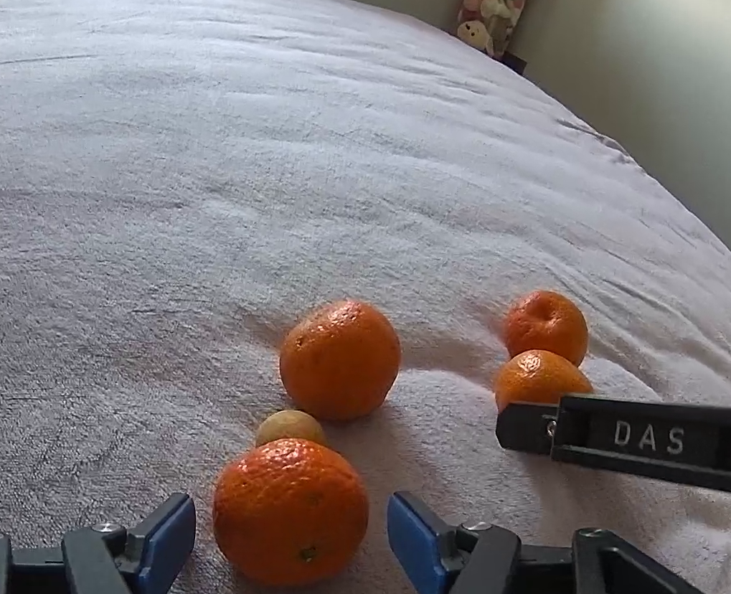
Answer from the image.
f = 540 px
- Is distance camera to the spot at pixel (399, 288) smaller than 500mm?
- yes
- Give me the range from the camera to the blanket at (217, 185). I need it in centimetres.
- roughly 31.0cm
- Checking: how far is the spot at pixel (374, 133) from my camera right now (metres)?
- roughly 0.453m
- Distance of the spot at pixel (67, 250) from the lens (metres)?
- roughly 0.223m
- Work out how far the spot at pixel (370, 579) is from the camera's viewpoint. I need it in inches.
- roughly 6.0in
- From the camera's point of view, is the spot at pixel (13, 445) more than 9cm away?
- yes
